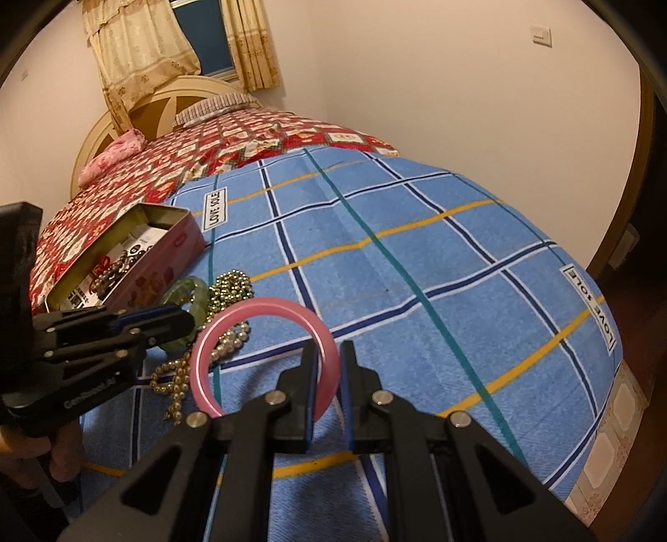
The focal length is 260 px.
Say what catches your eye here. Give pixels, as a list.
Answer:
- green bangle (187, 287)
- pink bangle (271, 304)
- red patterned quilt (208, 150)

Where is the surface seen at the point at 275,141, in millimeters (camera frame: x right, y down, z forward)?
(-111, -320, 500)

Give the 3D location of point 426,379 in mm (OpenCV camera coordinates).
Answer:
(60, 56, 136)

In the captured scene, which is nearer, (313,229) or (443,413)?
(443,413)

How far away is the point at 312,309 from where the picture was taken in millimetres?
186

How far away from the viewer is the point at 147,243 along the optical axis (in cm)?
28.6

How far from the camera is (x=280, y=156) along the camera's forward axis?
0.382 metres

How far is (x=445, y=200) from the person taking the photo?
24.3 centimetres

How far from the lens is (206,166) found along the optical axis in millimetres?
457

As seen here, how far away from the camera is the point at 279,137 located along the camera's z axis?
1.698 feet

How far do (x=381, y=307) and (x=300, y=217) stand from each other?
142 millimetres

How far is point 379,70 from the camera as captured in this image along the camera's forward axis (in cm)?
118.7

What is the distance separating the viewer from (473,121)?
2.849ft

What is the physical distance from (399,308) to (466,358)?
59mm

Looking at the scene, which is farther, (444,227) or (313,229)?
(313,229)

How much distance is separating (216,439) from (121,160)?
2.048 meters

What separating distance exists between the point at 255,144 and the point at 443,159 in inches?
45.31

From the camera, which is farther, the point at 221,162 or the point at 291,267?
the point at 221,162
